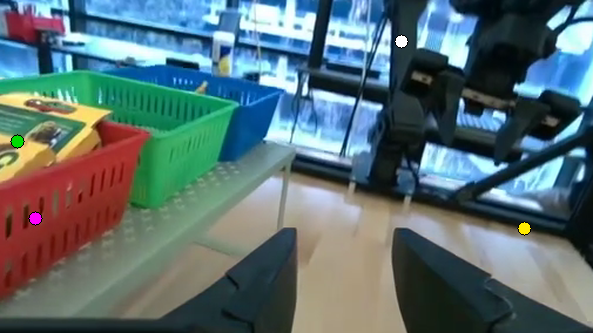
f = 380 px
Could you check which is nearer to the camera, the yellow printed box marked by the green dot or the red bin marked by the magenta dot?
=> red bin
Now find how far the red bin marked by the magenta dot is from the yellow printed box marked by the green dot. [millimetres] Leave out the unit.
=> 49
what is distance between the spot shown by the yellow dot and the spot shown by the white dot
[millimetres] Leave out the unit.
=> 413
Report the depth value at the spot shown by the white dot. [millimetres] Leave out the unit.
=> 688
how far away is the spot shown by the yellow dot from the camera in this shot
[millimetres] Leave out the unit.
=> 684
